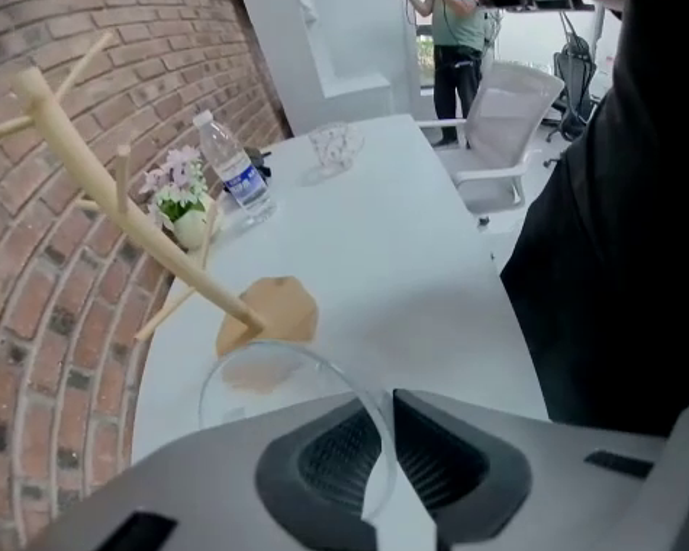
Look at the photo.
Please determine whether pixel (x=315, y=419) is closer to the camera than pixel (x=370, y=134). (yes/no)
Yes.
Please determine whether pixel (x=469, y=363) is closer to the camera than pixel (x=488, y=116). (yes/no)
Yes.
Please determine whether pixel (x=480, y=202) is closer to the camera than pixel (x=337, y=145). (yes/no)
No.
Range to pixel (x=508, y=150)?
Approximately 0.64 meters.
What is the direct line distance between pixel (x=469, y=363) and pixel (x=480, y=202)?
Approximately 0.83 meters.
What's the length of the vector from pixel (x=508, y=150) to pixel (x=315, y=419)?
Approximately 1.01 meters.
